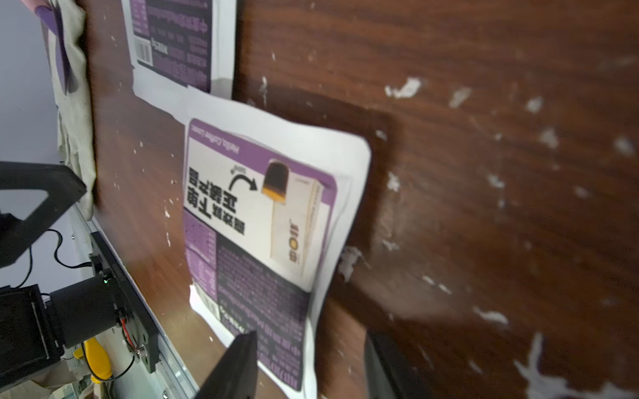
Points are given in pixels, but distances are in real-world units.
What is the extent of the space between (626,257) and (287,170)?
7.8 cm

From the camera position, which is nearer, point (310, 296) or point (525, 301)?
point (525, 301)

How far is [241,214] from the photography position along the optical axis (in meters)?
0.109

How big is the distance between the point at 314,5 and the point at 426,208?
6.5cm

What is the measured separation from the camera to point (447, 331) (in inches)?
3.21

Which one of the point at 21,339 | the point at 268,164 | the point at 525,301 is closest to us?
the point at 525,301

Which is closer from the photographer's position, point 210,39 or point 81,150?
point 210,39

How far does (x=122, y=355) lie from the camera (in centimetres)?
39.1

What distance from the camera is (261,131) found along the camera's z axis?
9.7cm

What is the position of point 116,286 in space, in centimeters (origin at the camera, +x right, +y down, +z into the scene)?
(-23.5, 9.4, 31.0)

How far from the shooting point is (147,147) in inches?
7.43

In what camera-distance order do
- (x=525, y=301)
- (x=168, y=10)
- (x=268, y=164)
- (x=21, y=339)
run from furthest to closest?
(x=21, y=339)
(x=168, y=10)
(x=268, y=164)
(x=525, y=301)

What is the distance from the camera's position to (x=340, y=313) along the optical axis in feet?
0.343

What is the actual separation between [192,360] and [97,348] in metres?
0.404

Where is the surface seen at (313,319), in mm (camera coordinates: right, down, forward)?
(-2, 40, 102)

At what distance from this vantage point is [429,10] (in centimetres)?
6.7

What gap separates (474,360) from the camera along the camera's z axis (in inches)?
3.10

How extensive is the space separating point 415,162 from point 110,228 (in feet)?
1.107

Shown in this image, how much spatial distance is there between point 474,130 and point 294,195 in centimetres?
5.2

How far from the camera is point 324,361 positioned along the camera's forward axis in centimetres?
11.6

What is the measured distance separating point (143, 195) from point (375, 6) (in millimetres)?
208

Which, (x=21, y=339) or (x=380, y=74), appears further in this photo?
(x=21, y=339)

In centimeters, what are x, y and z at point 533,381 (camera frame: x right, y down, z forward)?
(4.9, 4.0, 7.1)
